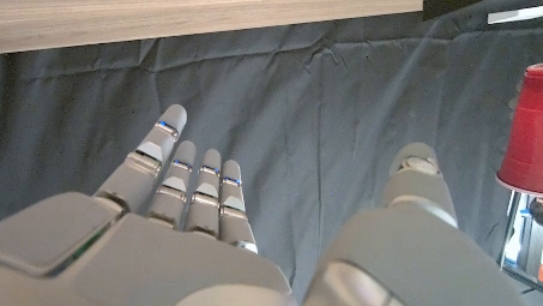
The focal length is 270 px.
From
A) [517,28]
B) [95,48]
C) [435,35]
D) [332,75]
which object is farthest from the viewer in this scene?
[517,28]

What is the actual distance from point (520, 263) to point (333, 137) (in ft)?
6.994

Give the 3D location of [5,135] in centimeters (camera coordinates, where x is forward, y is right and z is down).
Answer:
(45.6, -52.1, -3.4)

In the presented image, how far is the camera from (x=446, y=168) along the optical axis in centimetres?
91.6

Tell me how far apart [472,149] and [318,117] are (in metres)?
0.563

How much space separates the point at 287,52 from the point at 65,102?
0.488 meters

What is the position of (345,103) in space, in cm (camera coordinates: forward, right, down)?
(73.5, 18.7, -11.6)

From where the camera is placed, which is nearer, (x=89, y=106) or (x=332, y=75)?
(x=89, y=106)

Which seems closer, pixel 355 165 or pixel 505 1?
pixel 505 1

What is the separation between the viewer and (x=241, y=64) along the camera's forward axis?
60.9 cm

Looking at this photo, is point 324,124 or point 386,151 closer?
point 324,124

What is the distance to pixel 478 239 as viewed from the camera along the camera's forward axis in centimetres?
104.1

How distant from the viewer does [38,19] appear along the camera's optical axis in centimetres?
32.4

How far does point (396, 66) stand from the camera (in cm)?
77.3

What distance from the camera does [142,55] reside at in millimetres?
525

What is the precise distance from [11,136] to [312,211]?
28.09 inches

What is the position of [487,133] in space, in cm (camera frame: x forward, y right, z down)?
(95.0, 66.9, -5.2)

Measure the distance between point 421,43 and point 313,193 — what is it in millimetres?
466

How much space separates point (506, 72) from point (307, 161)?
68.8 cm

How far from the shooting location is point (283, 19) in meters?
0.573

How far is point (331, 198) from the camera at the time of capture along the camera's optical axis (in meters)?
0.776

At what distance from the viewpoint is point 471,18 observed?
837mm

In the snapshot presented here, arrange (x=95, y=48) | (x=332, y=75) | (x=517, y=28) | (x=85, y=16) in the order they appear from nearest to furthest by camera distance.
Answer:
(x=85, y=16) < (x=95, y=48) < (x=332, y=75) < (x=517, y=28)
